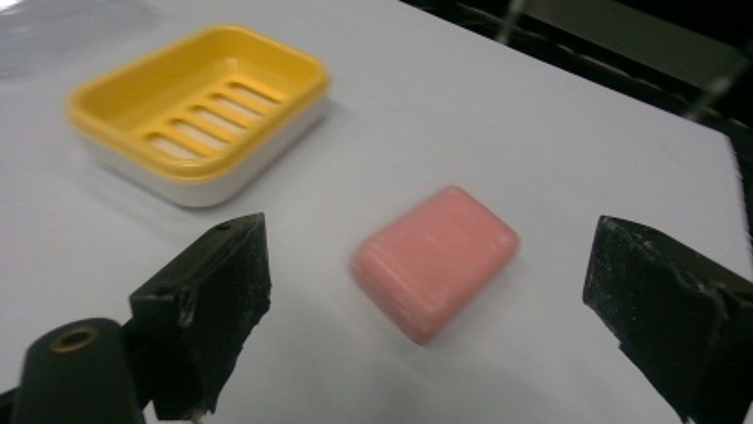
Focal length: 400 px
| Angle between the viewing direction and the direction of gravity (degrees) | 41 |
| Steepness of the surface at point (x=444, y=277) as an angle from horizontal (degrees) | 2 |
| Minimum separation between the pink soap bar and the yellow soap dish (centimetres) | 7.4 |
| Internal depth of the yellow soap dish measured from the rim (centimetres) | 2.6 |
